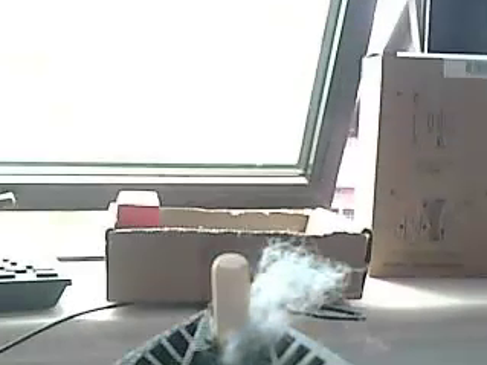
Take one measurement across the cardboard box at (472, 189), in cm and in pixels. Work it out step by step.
True size ≈ 17.8 cm
Opposite edges: (469, 276), (478, 56)
Size in the image = √((478 − 469)² + (276 − 56)²) = 220 px
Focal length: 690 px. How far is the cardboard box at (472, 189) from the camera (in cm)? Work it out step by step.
Distance = focal length × true size / size in the image = 690 × 17.8 / 220 = 55.8 cm
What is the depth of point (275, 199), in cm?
85.3
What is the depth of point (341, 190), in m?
0.868
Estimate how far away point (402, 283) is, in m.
0.557
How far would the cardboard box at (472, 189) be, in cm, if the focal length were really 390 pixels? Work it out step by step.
Distance = focal length × true size / size in the image = 390 × 17.8 / 220 = 31.6 cm
